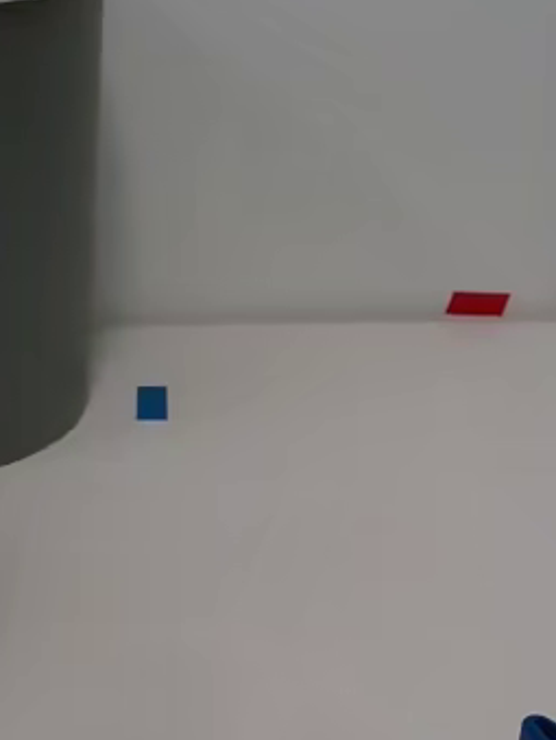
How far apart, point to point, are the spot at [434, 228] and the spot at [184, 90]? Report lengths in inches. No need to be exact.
Around 8 inches, point to point.
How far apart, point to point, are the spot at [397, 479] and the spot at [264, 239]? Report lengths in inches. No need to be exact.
Around 8 inches, point to point.
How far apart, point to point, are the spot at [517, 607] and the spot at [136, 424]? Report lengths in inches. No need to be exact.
Around 9 inches, point to point.
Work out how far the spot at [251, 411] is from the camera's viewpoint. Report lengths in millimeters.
Estimated at 527 millimeters.
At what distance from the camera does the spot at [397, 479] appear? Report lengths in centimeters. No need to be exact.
It's 48 centimeters away.
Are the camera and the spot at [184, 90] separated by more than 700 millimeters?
Nope
